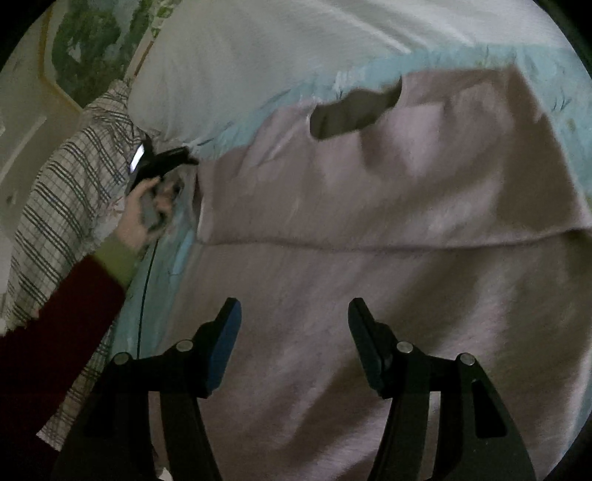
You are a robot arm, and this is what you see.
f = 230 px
nearer the camera? the spot at (278,180) or the spot at (309,269)

the spot at (309,269)

nearer the camera? the small mauve fleece garment @ (388,229) or the spot at (175,107)

the small mauve fleece garment @ (388,229)

nearer the camera? the spot at (413,234) or the spot at (334,99)

the spot at (413,234)

How far away does the spot at (130,197) sit from the point where this was shot?

approx. 29.5 centimetres

How far away does the spot at (333,97) sit from the point where this was shot?

approx. 27.5 centimetres

